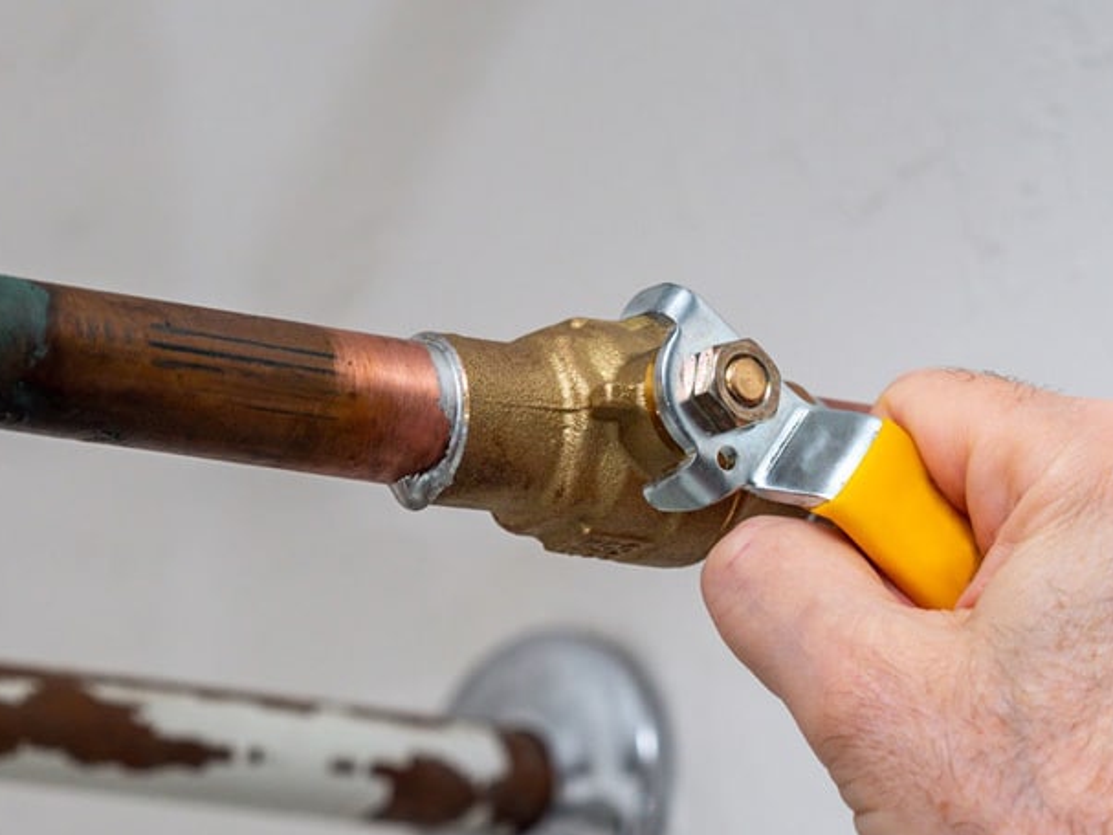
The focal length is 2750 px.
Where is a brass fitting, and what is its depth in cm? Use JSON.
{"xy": [580, 445], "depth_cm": 38.7}
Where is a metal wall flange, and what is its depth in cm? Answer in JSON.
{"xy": [585, 802], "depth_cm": 57.0}
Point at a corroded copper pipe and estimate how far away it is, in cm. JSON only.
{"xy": [176, 742], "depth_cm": 51.5}
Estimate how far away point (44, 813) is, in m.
0.68
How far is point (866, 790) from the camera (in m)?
0.37
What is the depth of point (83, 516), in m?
0.70
